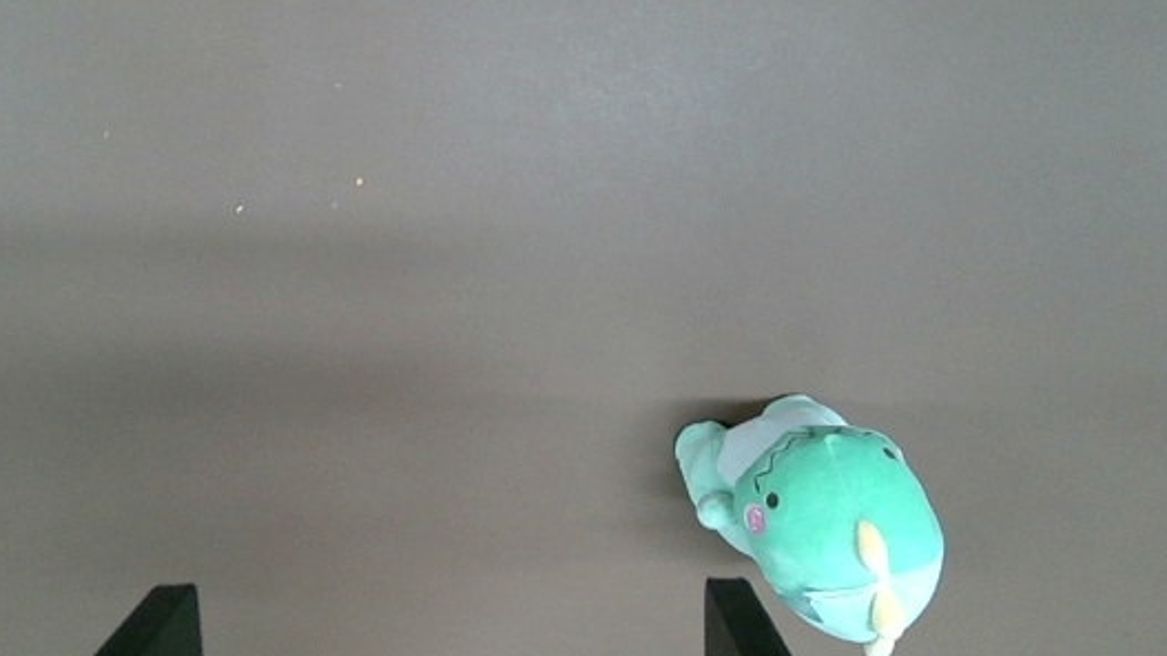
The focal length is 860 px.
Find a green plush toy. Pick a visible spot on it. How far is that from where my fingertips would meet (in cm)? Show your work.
Where the fingertips would meet: at (453, 597), depth ≈ 16.4 cm
Green plush toy: at (813, 519), depth ≈ 43.4 cm
Ahead = object depth - fingertip depth = 43.4 - 16.4 = 27.0 cm
Right of the fingertips ≈ 16.5 cm
Down from the fingertips ≈ 5.9 cm
Total distance = √(ahead² + right² + down²) = √(27.0² + 16.5² + 5.9²) = 32.2 cm
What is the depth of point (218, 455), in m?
0.595
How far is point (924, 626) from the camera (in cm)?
63.3
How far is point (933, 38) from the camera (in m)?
0.564
